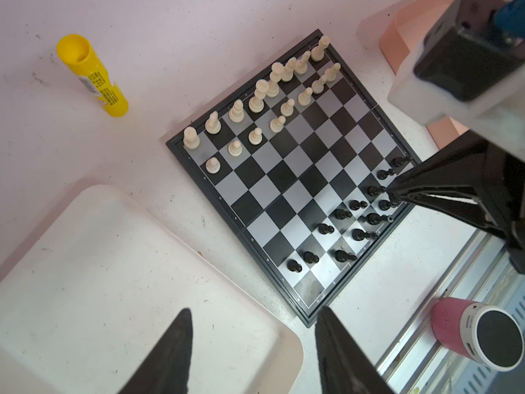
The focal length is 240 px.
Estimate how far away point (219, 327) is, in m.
0.271
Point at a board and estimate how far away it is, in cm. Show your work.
Pixel: (278, 189)
Opposite edges: (242, 86), (371, 254)
Apparent size = √((371 − 242)² + (254 − 86)²) = 212 px
True size ≈ 24.6 cm
Distance from the camera = focal length × true size ÷ apparent size = 240 × 24.6 ÷ 212 = 27.8 cm
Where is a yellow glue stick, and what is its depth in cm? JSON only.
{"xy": [77, 54], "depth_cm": 19.9}
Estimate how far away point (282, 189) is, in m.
0.288
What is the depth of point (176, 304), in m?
0.266
